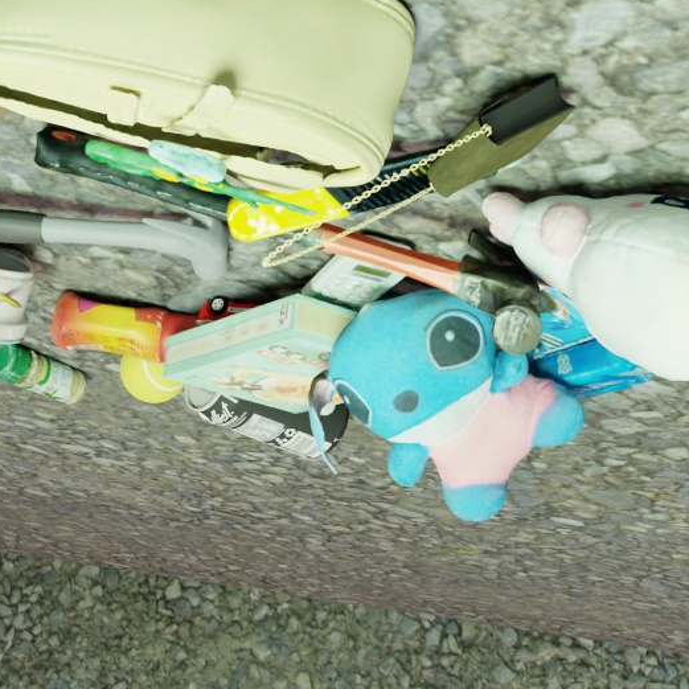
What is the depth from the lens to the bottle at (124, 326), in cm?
108.5
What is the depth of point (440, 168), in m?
0.607
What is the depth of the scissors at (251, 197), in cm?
62.3
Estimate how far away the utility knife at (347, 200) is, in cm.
70.5
